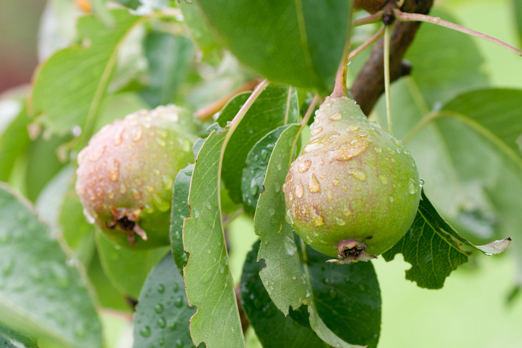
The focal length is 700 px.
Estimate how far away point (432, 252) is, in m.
0.245
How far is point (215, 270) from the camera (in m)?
0.229
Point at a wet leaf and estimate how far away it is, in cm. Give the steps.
Pixel: (435, 248)
Opposite edges: (384, 252), (506, 247)
Apparent span = sqrt((506 - 384)^2 + (252 - 247)^2) = 122 px
Real span ≈ 4.2 cm
Distance from the camera = focal length * real span / apparent span = 700 * 4.2 / 122 = 24.1 cm
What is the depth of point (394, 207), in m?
0.209
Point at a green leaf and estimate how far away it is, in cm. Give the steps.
Pixel: (279, 232)
Opposite edges: (282, 134), (285, 314)
Apparent span = sqrt((285 - 282)^2 + (314 - 134)^2) = 180 px
Real span ≈ 5.9 cm
Distance from the camera = focal length * real span / apparent span = 700 * 5.9 / 180 = 22.9 cm
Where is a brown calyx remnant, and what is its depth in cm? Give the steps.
Pixel: (351, 252)
Opposite edges: (326, 261), (376, 255)
Apparent span = sqrt((376 - 326)^2 + (261 - 255)^2) = 50 px
Real span ≈ 1.6 cm
Distance from the camera = focal length * real span / apparent span = 700 * 1.6 / 50 = 22.4 cm
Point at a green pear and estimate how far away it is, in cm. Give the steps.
Pixel: (352, 185)
Opposite edges: (341, 97), (359, 259)
Apparent span = sqrt((359 - 341)^2 + (259 - 97)^2) = 163 px
Real span ≈ 4.9 cm
Distance from the camera = focal length * real span / apparent span = 700 * 4.9 / 163 = 21.0 cm
